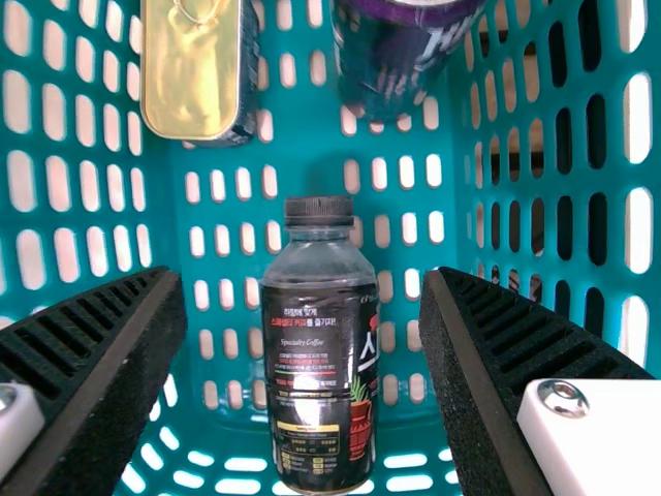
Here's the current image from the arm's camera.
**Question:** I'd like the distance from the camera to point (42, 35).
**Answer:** Estimated at 7.2 inches.

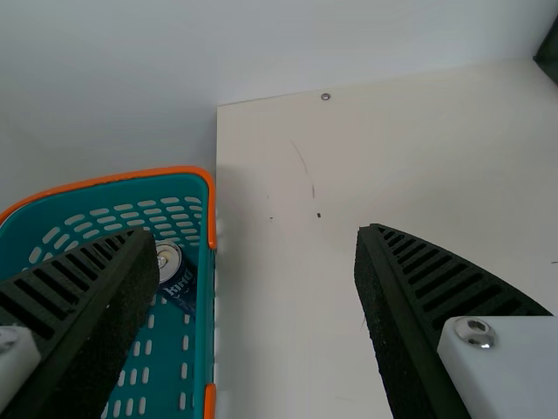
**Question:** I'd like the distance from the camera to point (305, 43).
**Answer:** Estimated at 18.1 inches.

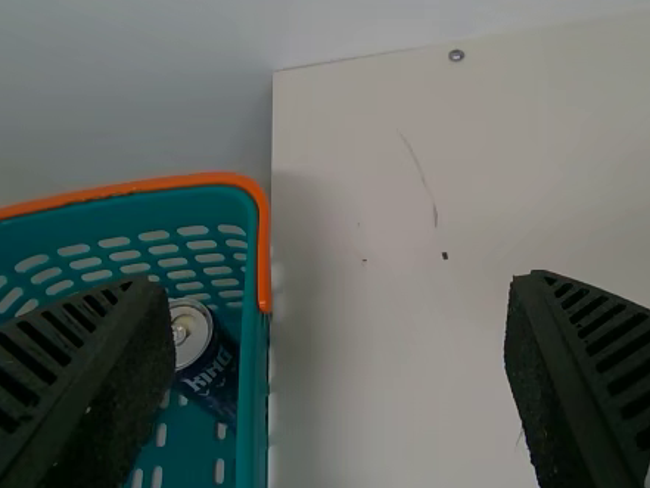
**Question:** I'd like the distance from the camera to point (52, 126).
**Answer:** Estimated at 23.1 inches.

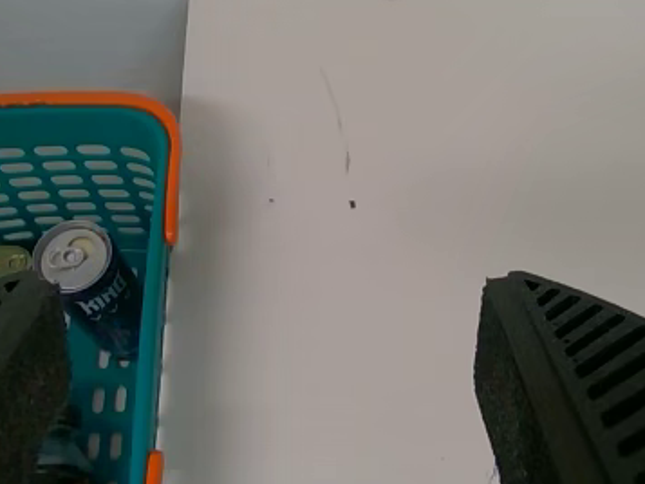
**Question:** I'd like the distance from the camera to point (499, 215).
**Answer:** Estimated at 19.5 inches.

